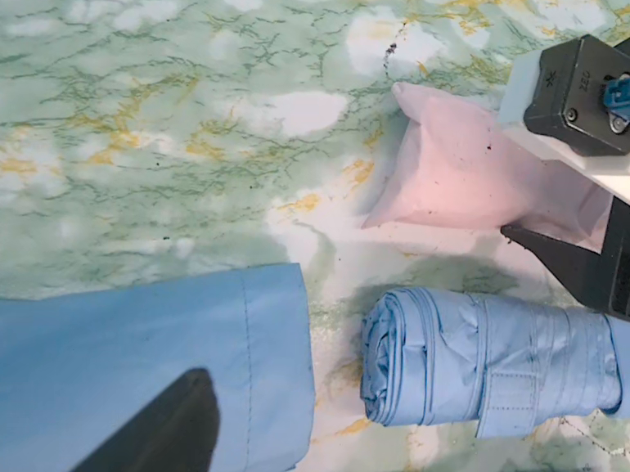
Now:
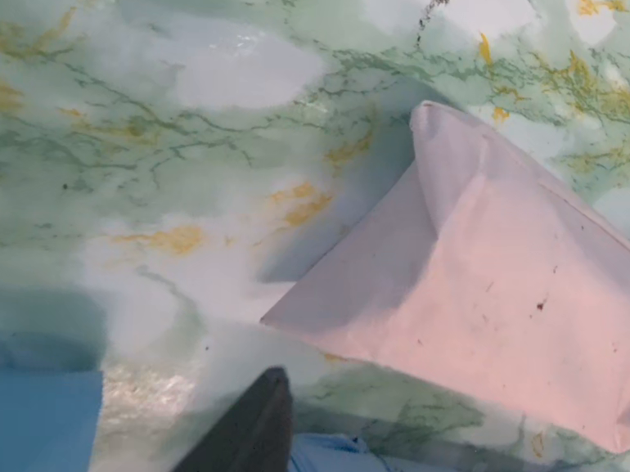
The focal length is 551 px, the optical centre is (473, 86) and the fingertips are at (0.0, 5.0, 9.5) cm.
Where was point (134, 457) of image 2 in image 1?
[326, 327]
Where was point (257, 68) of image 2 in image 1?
[315, 109]
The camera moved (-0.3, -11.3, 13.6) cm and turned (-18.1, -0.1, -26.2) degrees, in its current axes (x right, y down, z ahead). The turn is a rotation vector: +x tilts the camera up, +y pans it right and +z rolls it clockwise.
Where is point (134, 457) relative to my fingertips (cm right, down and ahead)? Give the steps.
In image 1: (326, 327)
Lens distortion: small
Without the rotation = (326, 327) rotated by (18.1, 0.1, 26.2) degrees = (288, 63)
Disparity in y = 63 - 457 = -394 px
Pixels from centre = 63 - 86 = -23 px
Depth = (focal length * move down - pixels from centre * move ahead) / disparity = (551 * (-11.3) - (-23) * 13.6) / (-394) = (-6226.3 - (-312.8)) / (-394) = -5913.5 / (-394) = 15.0 cm
Right of the camera ~ -9.3 cm
Down from the camera ~ 9.5 cm
Offset = (right, down, depth) - fingertips = (-9.3, 9.5, 15.0) - (0.0, 5.0, 9.5) = (-9.3, 4.5, 5.5) cm
Between the fingers? no
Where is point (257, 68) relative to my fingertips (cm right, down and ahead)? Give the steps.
In image 1: (315, 109)
Lens distortion: small
Without the rotation = (315, 109) rotated by (18.1, 0.1, 26.2) degrees = (354, -141)
Disparity in y = -141 - 68 = -209 px
Pixels from centre = -141 - 86 = -227 px
Depth = (focal length * move down - pixels from centre * move ahead) / disparity = (551 * (-11.3) - (-227) * 13.6) / (-209) = (-6226.3 - (-3087.2)) / (-209) = -3139.1 / (-209) = 15.0 cm
Right of the camera = (x - centre x) * depth / focal length = (257 - 473) * 15.0 / 551 = -5.9 cm
Down from the camera = (y - centre y) * depth / focal length = (68 - 86) * 15.0 / 551 = -0.5 cm
Offset = (right, down, depth) - fingertips = (-5.9, -0.5, 15.0) - (0.0, 5.0, 9.5) = (-5.9, -5.5, 5.5) cm
Between the fingers? no
